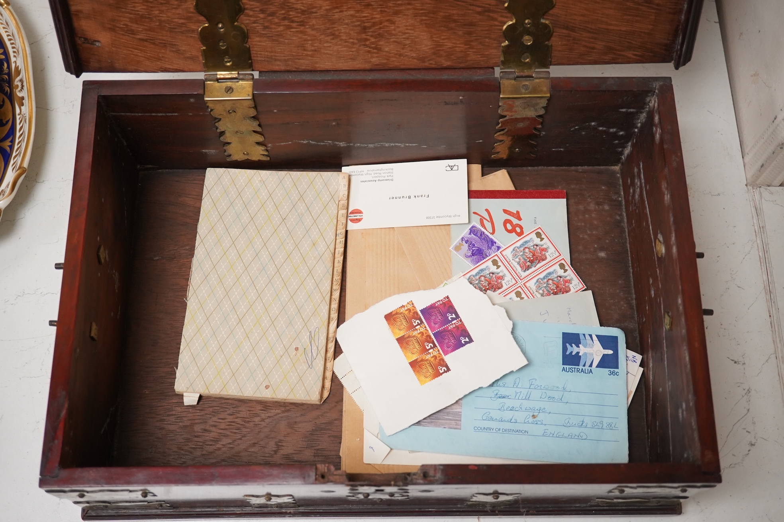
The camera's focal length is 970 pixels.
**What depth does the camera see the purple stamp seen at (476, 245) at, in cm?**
The scene depth at the purple stamp seen at (476, 245) is 69.3 cm.

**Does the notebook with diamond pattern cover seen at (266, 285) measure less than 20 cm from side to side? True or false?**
true

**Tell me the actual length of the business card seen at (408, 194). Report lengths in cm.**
A ruler laid along the business card seen at (408, 194) would read about 8.6 cm.

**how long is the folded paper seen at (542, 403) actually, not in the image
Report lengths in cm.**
The object referred to as the folded paper seen at (542, 403) is roughly 16.4 cm long.

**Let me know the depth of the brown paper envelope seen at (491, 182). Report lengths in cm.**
The scene depth at the brown paper envelope seen at (491, 182) is 71.1 cm.

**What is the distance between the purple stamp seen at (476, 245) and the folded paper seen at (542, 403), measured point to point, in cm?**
The direct distance between the purple stamp seen at (476, 245) and the folded paper seen at (542, 403) works out to 12.3 cm.

